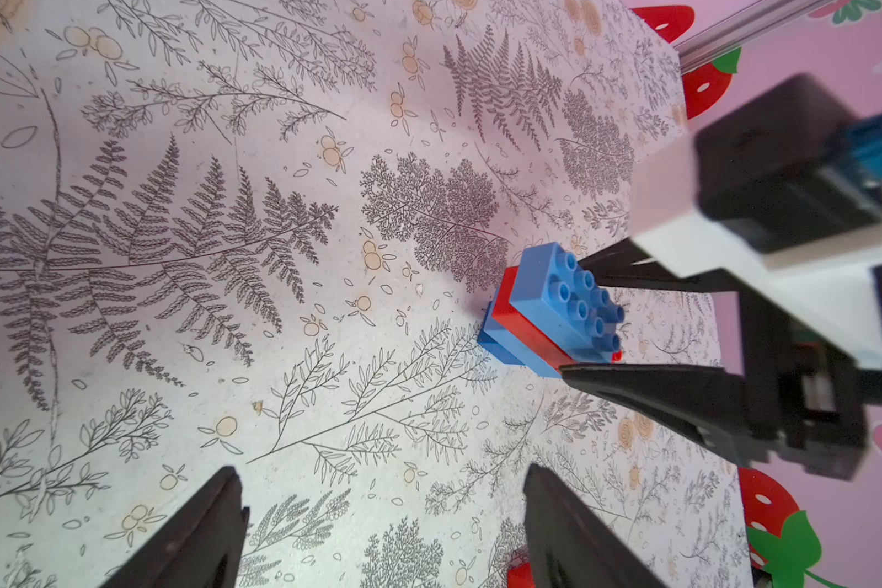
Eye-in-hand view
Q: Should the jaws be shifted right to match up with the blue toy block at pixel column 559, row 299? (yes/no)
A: yes
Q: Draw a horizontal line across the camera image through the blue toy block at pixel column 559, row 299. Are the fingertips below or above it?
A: below
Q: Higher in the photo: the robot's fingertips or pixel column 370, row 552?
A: the robot's fingertips
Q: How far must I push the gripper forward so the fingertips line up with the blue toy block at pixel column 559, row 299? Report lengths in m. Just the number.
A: 0.092
